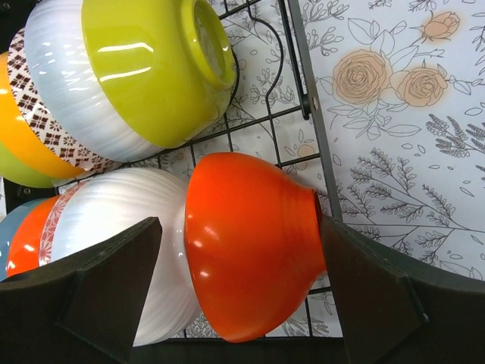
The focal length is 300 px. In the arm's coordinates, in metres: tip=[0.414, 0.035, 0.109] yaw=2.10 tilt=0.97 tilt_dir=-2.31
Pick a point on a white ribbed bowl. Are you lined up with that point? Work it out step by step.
White ribbed bowl: pixel (121, 201)
Going straight down, the gripper lands at: (239, 223)
Gap right in the image: about -0.066 m
Gap up in the image: about 0.011 m
Image right, in the arm's axes = (cos(yaw), sin(yaw)) = (cos(2.10), sin(2.10)) = (-0.505, 0.863)
Image up, in the arm's axes = (-sin(yaw), cos(yaw)) = (-0.863, -0.505)
Move = gap right * image right + gap up * image up = -0.066 * (-0.505, 0.863) + 0.011 * (-0.863, -0.505) = (0.024, -0.063) m
Goal = tip + move = (0.414, 0.035) + (0.024, -0.063) = (0.438, -0.028) m
Length of the move = sqrt(0.024^2 + (-0.063)^2) = 0.067 m
Lined up (within 0.02 m)? 0.067 >= 0.02, so no
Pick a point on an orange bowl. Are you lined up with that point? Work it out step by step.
Orange bowl: pixel (250, 250)
Going straight down, the gripper lands at: (239, 223)
Gap right in the image: about 0.010 m
Gap up in the image: about -0.011 m
Image right, in the arm's axes = (cos(yaw), sin(yaw)) = (cos(2.10), sin(2.10)) = (-0.505, 0.863)
Image up, in the arm's axes = (-sin(yaw), cos(yaw)) = (-0.863, -0.505)
Move = gap right * image right + gap up * image up = 0.010 * (-0.505, 0.863) + (-0.011) * (-0.863, -0.505) = (0.004, 0.014) m
Goal = tip + move = (0.414, 0.035) + (0.004, 0.014) = (0.418, 0.049) m
Length of the move = sqrt(0.004^2 + 0.014^2) = 0.015 m
Lined up (within 0.02 m)? 0.015 < 0.02, so yes
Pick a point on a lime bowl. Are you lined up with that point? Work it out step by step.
Lime bowl: pixel (152, 76)
Going straight down, the gripper lands at: (239, 223)
Gap right in the image: about -0.049 m
Gap up in the image: about 0.079 m
Image right, in the arm's axes = (cos(yaw), sin(yaw)) = (cos(2.10), sin(2.10)) = (-0.505, 0.863)
Image up, in the arm's axes = (-sin(yaw), cos(yaw)) = (-0.863, -0.505)
Move = gap right * image right + gap up * image up = -0.049 * (-0.505, 0.863) + 0.079 * (-0.863, -0.505) = (-0.043, -0.082) m
Goal = tip + move = (0.414, 0.035) + (-0.043, -0.082) = (0.371, -0.047) m
Length of the move = sqrt((-0.043)^2 + (-0.082)^2) = 0.093 m
Lined up (within 0.02 m)? 0.093 >= 0.02, so no
